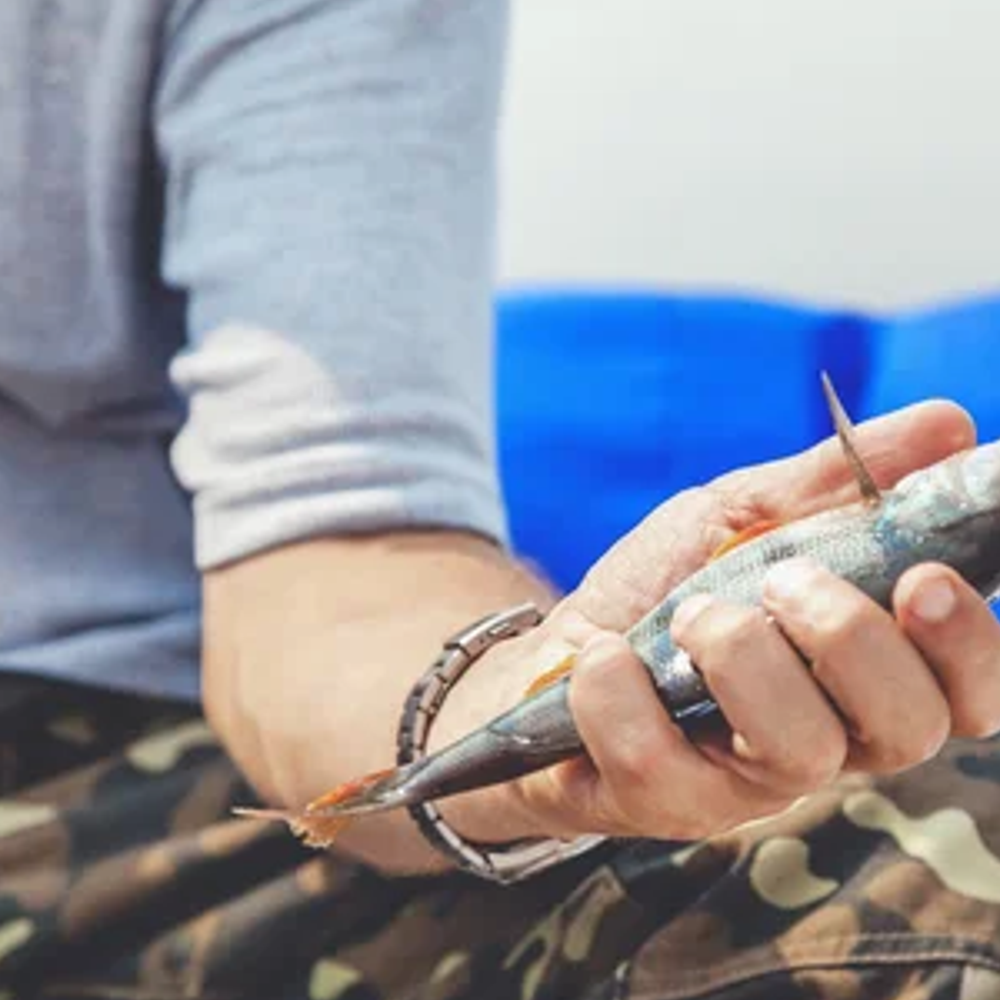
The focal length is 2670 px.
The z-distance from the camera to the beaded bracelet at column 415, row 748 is 50.9 cm.
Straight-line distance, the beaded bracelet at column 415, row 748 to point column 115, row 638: 17.7 cm.
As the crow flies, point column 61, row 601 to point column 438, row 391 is 12.3 cm.
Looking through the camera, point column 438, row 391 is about 60.6 cm away.
